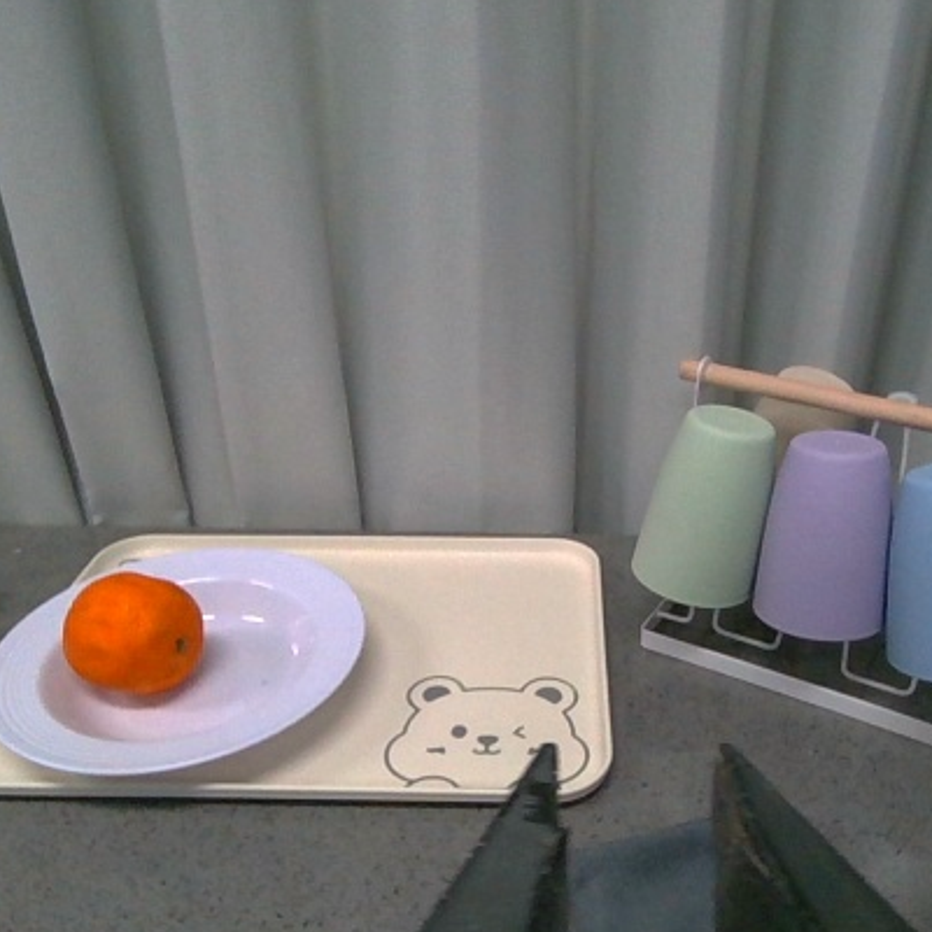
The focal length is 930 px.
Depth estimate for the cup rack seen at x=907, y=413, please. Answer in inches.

21.2 inches

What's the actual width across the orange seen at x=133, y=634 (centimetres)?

7.8 centimetres

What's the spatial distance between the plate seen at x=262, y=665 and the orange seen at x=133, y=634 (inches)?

3.6 inches

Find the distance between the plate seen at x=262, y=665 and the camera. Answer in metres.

0.607 metres

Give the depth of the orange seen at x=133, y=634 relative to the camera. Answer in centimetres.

54.1 centimetres

